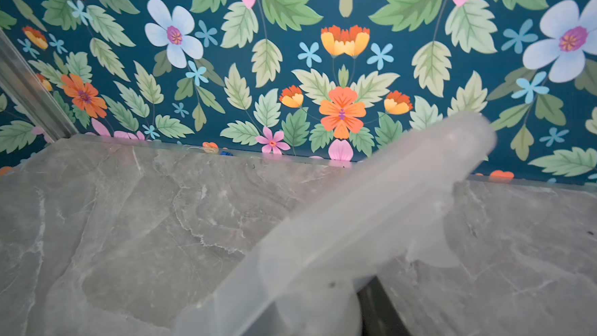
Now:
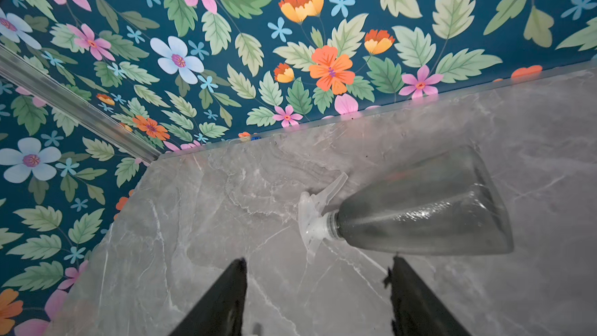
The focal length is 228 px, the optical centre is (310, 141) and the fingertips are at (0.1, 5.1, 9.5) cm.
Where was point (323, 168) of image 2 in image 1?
[311, 211]
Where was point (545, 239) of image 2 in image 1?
out of view
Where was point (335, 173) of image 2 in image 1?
[326, 221]
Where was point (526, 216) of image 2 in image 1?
[527, 314]
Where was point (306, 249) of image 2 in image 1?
[279, 317]
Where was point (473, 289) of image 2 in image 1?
out of view
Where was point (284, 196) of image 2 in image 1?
[257, 233]
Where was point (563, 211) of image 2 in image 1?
[558, 317]
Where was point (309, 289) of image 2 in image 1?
out of view
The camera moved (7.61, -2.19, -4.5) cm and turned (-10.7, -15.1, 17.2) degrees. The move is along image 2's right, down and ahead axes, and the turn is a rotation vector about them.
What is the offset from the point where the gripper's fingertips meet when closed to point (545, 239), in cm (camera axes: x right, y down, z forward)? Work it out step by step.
Match in image 1: out of view, so can't triangulate
Depth by eye ≈ 19.8 cm
Right of the camera ≈ 20.4 cm
Down from the camera ≈ 8.1 cm
Offset = (right, down, depth) − fingertips = (20.4, 8.1, 19.8) − (0.1, 5.1, 9.5) = (20.3, 3.0, 10.3) cm
Would closing now pinch that exact spot? no
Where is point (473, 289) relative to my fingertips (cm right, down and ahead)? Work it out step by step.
Match in image 1: out of view, so can't triangulate
Depth by eye ≈ 19.9 cm
Right of the camera ≈ 14.2 cm
Down from the camera ≈ 12.2 cm
Offset = (right, down, depth) − fingertips = (14.2, 12.2, 19.9) − (0.1, 5.1, 9.5) = (14.1, 7.1, 10.4) cm
Would closing now pinch that exact spot? no
